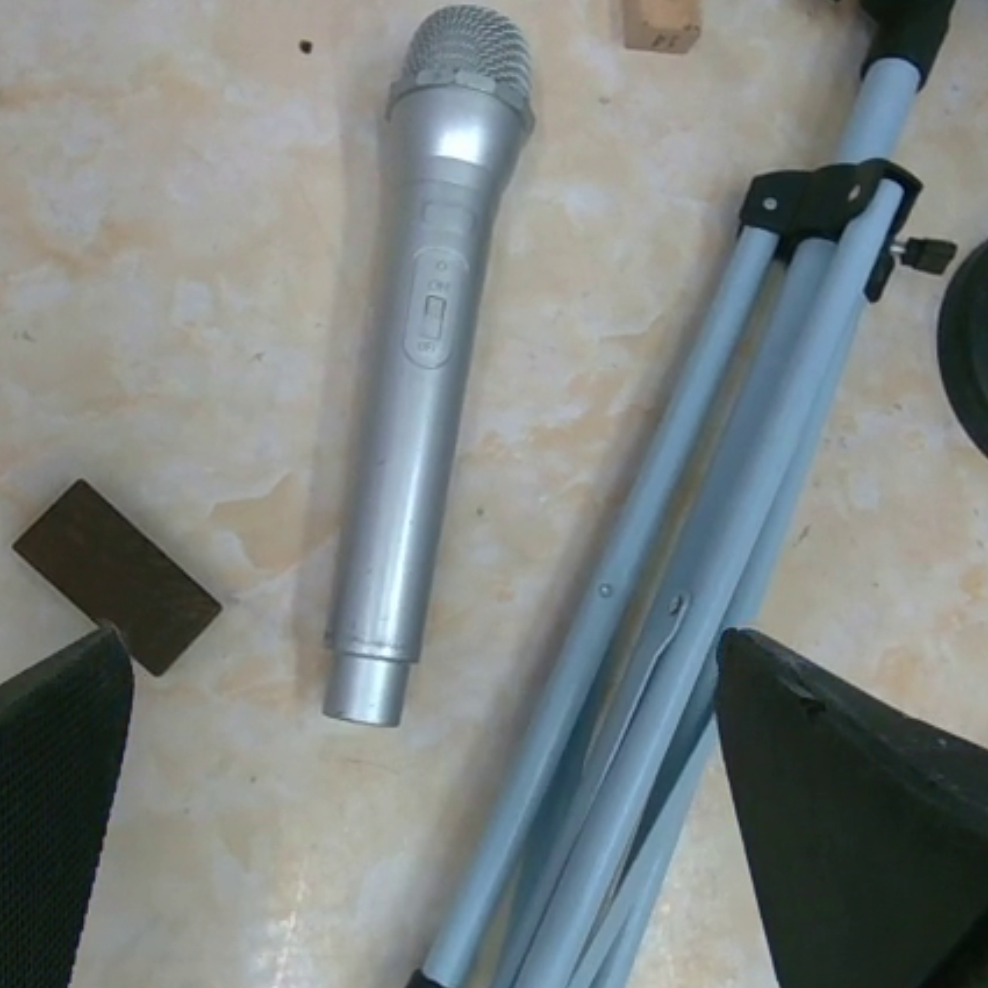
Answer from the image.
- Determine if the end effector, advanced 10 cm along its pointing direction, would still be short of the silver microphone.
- yes
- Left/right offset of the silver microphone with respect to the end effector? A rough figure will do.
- right: 1 cm
